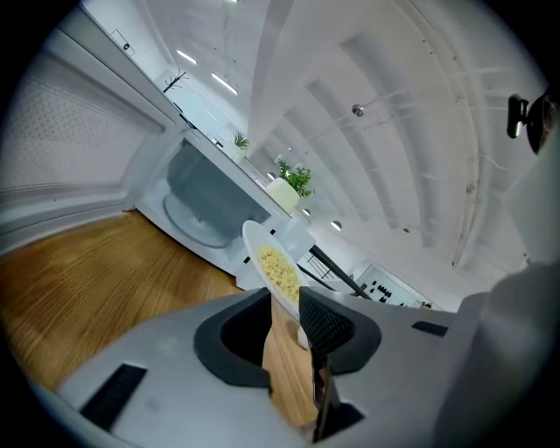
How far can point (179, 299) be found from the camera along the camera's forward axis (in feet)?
0.619

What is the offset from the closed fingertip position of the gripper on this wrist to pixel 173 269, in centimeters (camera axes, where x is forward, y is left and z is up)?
(11.9, 23.9, -4.5)

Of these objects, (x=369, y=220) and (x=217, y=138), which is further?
(x=369, y=220)

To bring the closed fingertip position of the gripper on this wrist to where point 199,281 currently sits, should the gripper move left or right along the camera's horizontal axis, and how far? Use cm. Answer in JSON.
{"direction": "left", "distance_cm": 19.8}

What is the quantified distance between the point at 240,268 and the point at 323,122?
13.152 feet

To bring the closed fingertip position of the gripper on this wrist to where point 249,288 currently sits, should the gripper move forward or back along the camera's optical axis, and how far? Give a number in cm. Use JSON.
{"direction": "forward", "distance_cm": 23.2}

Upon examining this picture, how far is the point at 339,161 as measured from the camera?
3.729 m

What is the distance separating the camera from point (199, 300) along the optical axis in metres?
0.223

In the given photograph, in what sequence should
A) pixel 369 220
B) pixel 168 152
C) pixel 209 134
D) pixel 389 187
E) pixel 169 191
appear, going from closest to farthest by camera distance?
pixel 168 152
pixel 169 191
pixel 389 187
pixel 209 134
pixel 369 220

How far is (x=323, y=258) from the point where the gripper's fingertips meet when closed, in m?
1.089

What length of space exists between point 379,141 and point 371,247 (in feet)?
14.566

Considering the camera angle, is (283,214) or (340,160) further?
(340,160)

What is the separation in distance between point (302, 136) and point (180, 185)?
15.163 ft

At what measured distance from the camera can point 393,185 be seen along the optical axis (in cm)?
288.3

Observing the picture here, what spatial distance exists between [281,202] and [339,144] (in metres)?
3.857

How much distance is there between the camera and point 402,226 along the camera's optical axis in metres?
3.715

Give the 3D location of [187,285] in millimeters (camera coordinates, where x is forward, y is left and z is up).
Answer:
(228, 197, -129)

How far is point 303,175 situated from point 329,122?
357.9cm

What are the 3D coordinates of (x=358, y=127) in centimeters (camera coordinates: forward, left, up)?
(235.9, -174.0, 220.8)

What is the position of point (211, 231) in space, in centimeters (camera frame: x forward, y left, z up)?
(38.0, 21.7, -2.2)

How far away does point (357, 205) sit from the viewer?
16.207ft

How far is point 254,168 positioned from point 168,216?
6.505m

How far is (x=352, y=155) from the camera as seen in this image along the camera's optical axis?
318.9 cm

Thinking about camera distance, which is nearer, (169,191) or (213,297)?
(213,297)

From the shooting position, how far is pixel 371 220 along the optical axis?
4979 mm

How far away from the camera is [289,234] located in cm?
32.6

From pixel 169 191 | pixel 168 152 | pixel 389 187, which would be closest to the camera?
pixel 168 152
